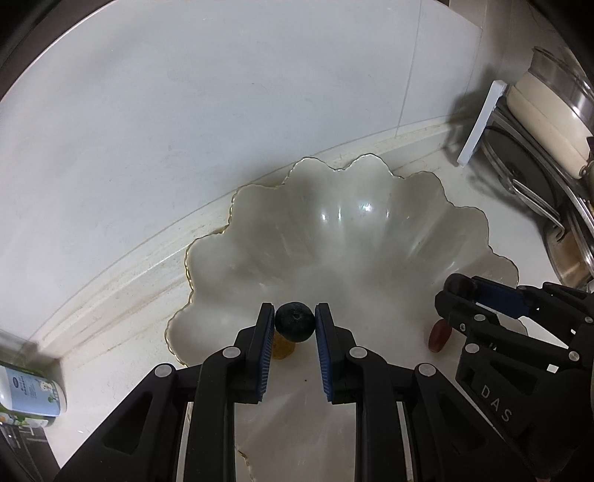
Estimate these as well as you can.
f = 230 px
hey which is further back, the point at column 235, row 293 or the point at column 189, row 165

That would be the point at column 235, row 293.

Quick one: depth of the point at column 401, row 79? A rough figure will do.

Around 171 millimeters.

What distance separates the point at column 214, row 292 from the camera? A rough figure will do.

Maybe 168 millimeters.

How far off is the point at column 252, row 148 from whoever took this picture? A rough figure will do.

That's 169 millimeters.

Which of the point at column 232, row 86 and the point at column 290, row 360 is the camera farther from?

Looks like the point at column 290, row 360.

